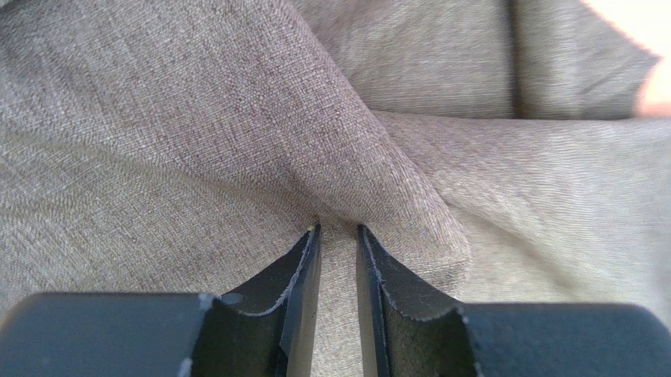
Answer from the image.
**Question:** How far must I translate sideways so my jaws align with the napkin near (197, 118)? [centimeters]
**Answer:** left by 5.4 cm

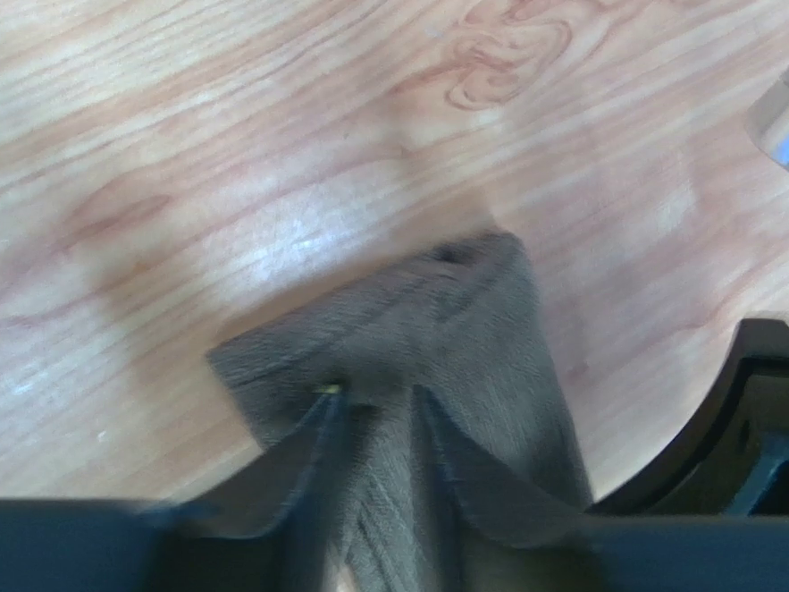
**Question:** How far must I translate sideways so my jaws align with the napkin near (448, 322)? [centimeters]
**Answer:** right by 1.9 cm

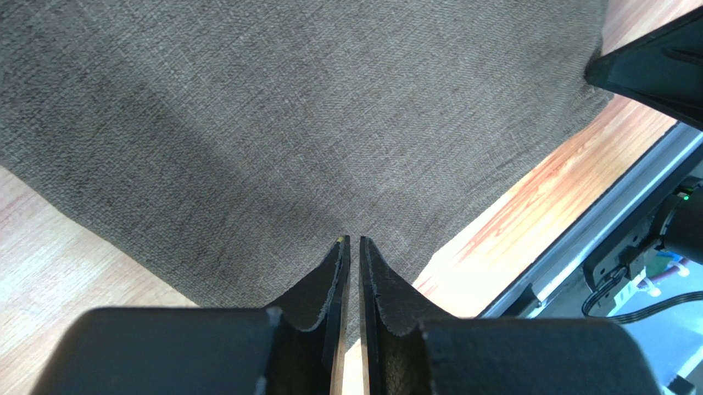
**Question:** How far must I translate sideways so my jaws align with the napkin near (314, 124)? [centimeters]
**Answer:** left by 1.6 cm

